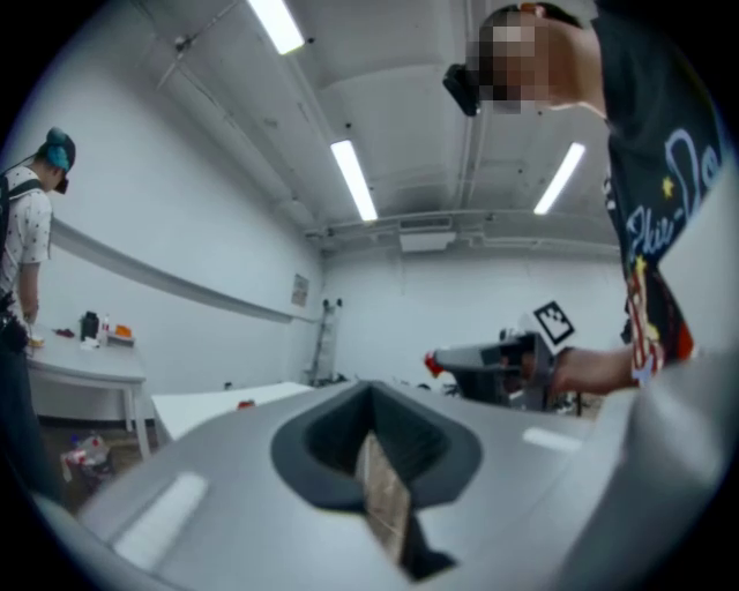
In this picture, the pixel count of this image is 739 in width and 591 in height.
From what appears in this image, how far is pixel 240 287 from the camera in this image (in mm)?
1962

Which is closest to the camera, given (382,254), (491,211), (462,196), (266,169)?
(266,169)

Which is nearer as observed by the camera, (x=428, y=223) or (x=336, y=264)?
(x=428, y=223)

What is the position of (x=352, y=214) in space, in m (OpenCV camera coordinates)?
(-0.350, -1.564, 3.149)

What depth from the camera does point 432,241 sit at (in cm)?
310.1

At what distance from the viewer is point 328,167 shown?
7.137 feet

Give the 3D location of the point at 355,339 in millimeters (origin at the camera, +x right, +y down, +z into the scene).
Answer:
(-321, 895, 3424)

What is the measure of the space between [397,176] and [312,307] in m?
2.97

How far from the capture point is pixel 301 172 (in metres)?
2.21

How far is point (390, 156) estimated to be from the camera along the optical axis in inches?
81.58

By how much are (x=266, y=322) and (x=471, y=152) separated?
13.060ft

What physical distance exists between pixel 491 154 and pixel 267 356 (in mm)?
4623

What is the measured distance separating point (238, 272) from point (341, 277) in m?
2.25

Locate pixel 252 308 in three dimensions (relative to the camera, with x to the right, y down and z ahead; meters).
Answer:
(-1.696, 0.190, 2.208)

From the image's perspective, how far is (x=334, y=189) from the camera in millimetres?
2580

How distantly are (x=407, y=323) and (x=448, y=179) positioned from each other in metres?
2.61

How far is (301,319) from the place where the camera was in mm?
3320

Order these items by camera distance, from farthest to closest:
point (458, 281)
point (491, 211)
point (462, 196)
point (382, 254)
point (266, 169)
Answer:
point (382, 254) → point (458, 281) → point (462, 196) → point (491, 211) → point (266, 169)

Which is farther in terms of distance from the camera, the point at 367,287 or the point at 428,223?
the point at 367,287

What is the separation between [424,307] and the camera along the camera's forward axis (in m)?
3.29

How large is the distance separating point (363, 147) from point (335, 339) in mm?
3391

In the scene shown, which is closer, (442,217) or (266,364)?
(266,364)

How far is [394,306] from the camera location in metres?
3.44
